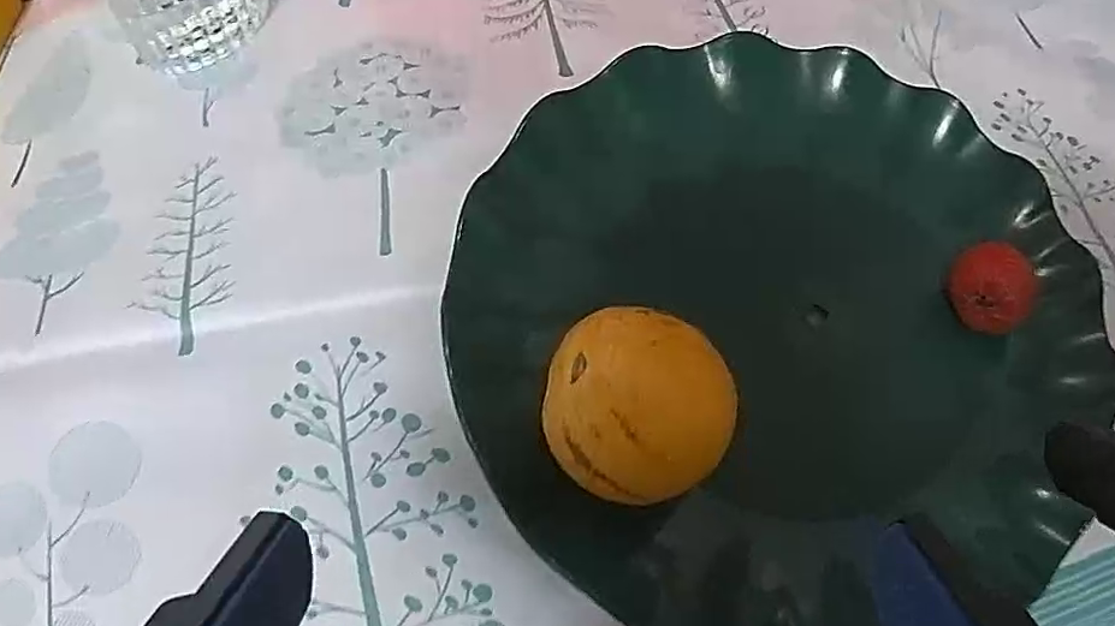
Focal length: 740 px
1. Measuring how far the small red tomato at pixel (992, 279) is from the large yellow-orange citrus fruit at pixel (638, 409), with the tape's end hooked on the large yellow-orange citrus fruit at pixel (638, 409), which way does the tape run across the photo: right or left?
Right
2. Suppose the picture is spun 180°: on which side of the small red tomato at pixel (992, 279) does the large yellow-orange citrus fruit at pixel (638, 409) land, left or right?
Right
